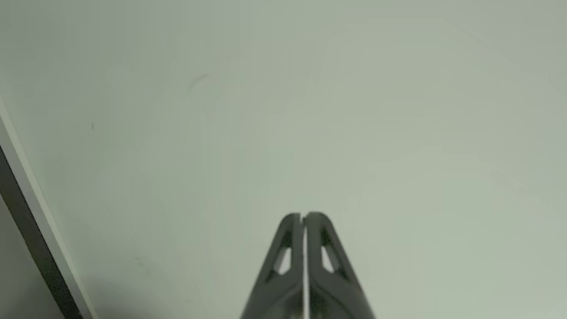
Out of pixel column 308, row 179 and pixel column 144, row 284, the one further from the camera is pixel column 144, row 284.
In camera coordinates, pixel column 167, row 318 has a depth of 0.80 metres.
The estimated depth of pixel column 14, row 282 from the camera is 0.67 metres.
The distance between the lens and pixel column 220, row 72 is 0.55 metres.
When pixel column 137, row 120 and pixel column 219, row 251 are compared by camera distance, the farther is pixel column 219, row 251.
